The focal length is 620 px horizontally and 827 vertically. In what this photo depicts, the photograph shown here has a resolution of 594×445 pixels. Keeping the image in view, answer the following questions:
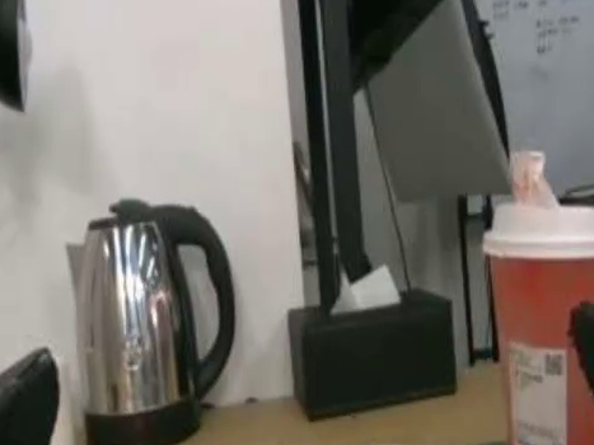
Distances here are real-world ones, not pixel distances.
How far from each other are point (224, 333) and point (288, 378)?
0.126m

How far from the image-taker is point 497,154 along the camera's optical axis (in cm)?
185.3

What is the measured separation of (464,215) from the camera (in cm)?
280.4

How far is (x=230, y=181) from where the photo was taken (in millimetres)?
884

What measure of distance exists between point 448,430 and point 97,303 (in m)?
0.432

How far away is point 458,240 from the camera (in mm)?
2963

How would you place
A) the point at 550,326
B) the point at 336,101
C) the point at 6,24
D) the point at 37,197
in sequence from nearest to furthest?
the point at 550,326 → the point at 6,24 → the point at 37,197 → the point at 336,101

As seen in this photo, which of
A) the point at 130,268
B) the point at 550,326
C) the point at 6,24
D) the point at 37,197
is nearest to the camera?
the point at 550,326

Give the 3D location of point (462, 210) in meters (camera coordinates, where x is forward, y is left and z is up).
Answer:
(2.807, -0.725, 0.032)

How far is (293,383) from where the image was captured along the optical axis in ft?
2.892

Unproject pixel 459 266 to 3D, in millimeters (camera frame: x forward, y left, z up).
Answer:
(3016, -772, -165)

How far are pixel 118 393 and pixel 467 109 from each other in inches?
54.43

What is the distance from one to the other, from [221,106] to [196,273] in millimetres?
181

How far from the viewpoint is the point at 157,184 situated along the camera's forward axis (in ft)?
2.878

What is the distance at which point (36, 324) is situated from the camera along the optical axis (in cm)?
87.1

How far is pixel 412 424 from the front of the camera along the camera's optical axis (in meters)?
0.735

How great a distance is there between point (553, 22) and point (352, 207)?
6.839ft

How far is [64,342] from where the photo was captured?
876mm

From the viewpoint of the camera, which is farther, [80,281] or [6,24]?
[80,281]

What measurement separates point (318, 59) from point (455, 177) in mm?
701

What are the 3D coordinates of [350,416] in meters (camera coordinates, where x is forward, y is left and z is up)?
(0.777, -0.066, -0.185)

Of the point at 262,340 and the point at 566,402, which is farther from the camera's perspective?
the point at 262,340

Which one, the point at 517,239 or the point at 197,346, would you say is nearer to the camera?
the point at 517,239
